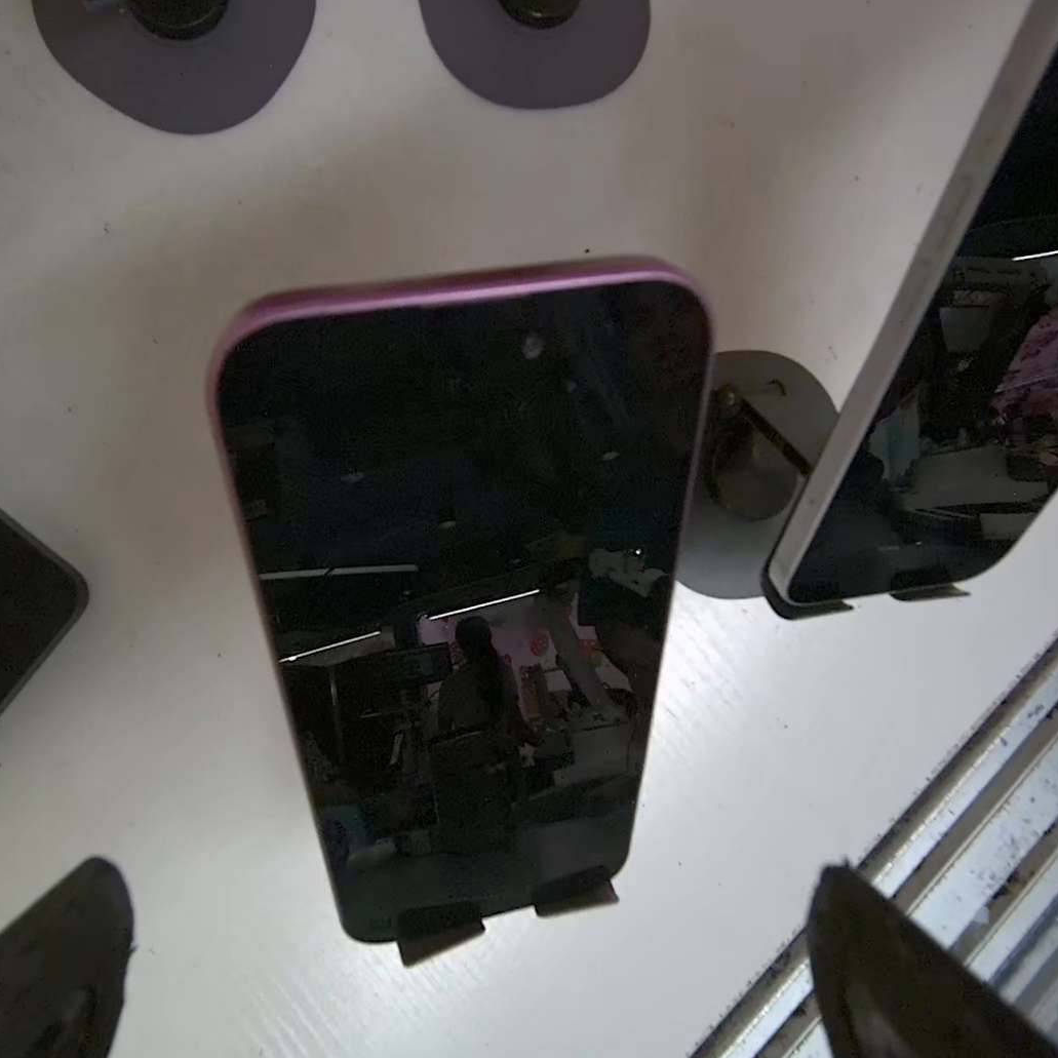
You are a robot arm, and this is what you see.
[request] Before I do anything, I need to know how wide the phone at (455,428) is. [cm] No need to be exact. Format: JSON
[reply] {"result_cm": 7}
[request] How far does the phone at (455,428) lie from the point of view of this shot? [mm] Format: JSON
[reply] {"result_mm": 98}
